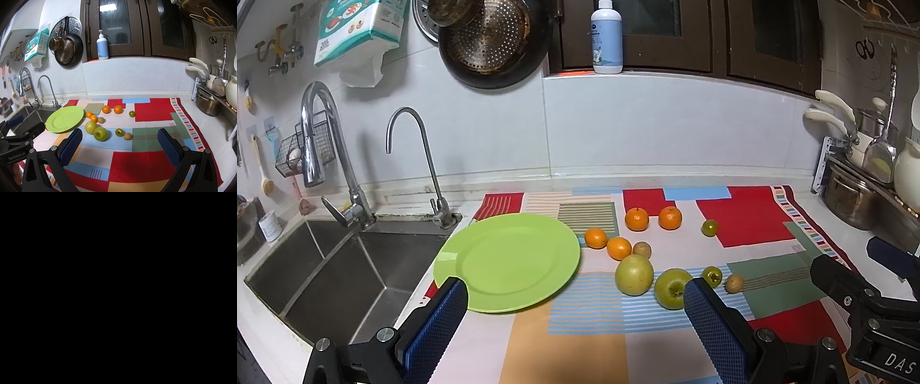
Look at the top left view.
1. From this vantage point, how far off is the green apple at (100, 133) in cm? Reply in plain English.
The depth is 27.5 centimetres.
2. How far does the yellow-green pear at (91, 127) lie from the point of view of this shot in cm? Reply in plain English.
The depth is 30.5 centimetres.
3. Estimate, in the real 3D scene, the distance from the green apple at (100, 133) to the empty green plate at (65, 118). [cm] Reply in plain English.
About 25.7 centimetres.
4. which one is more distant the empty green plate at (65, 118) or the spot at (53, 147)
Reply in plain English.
The empty green plate at (65, 118) lies farther out.
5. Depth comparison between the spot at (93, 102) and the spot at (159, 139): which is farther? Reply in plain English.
Farther: the spot at (93, 102)
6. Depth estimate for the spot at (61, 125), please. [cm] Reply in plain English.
Maybe 35.4 centimetres.
